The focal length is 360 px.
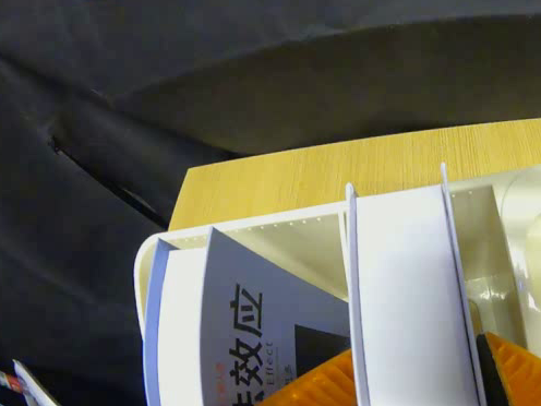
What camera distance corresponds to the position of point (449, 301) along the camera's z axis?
101 mm

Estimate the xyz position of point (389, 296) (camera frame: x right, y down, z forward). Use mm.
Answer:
(40, 38, 113)

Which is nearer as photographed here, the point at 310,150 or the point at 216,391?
the point at 216,391

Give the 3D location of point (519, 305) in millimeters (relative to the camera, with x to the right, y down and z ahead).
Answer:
(109, 57, 121)

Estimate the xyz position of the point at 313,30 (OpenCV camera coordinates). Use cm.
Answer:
(2.7, -20.0, 32.0)

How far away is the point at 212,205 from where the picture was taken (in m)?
0.49

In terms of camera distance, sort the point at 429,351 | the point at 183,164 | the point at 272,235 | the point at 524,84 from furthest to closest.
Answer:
the point at 183,164 → the point at 524,84 → the point at 272,235 → the point at 429,351

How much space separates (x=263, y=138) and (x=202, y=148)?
13.0 centimetres

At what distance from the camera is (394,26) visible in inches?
11.23

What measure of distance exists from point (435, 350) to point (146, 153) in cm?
59.9

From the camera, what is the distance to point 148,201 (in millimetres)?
743

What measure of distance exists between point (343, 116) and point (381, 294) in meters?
0.34

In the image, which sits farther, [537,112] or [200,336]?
[537,112]

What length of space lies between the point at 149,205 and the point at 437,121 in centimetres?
63.1

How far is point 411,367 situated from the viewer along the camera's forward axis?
0.10m

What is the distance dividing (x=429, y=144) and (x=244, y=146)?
26.2cm

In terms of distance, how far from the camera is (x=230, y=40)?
0.36 meters

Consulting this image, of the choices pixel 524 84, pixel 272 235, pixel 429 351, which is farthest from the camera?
pixel 524 84

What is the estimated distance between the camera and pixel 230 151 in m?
0.52

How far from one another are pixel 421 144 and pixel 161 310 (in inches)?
13.94

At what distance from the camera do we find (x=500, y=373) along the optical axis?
84 millimetres

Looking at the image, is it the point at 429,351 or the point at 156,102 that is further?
the point at 156,102

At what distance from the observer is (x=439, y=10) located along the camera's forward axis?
255 millimetres
